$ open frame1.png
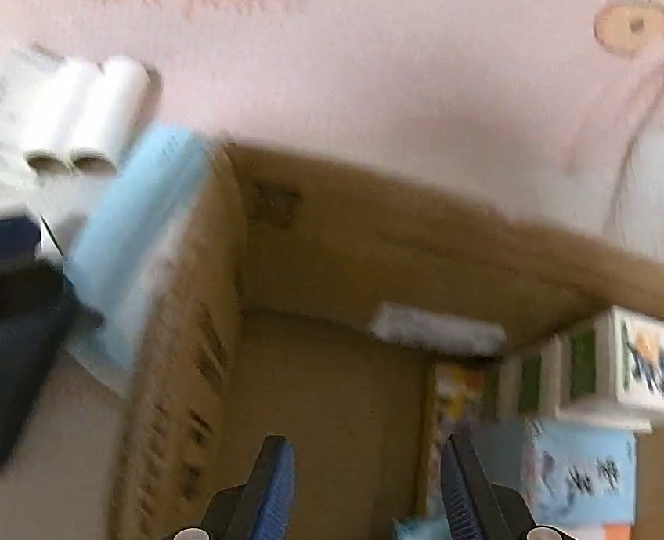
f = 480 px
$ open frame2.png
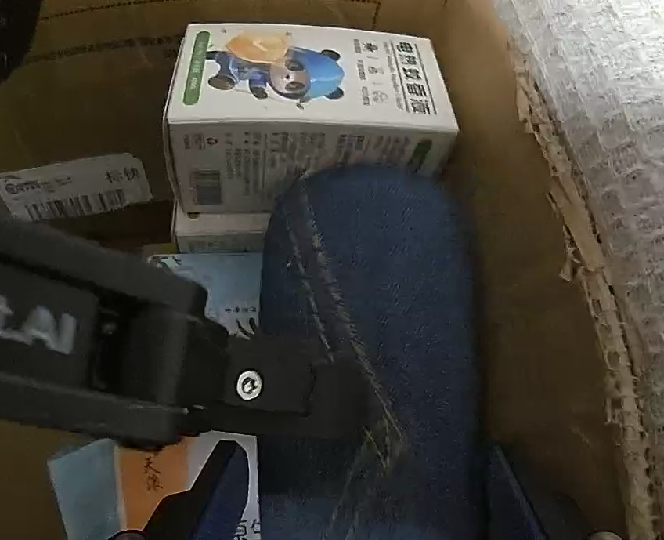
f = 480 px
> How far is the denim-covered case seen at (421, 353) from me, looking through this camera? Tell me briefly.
4.6 inches or so.
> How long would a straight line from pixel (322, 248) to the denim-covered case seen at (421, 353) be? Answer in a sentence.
It's about 1.5 inches.
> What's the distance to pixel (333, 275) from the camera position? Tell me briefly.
Roughly 4.8 inches from the viewpoint.
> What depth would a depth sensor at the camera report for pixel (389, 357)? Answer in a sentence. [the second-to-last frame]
I'd say 12.3 inches.
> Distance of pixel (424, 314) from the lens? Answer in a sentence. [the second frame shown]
I'd say 4.7 inches.
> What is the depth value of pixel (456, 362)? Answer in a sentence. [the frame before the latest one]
The camera is 11.8 inches from pixel (456, 362).
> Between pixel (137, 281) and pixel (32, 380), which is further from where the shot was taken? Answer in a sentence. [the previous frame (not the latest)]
Pixel (137, 281) lies farther out.
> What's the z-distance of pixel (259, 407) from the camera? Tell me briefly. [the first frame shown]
11.2 inches, roughly.
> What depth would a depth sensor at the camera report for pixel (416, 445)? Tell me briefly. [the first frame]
Depth: 11.5 inches.
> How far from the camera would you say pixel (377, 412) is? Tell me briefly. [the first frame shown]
Depth: 11.7 inches.
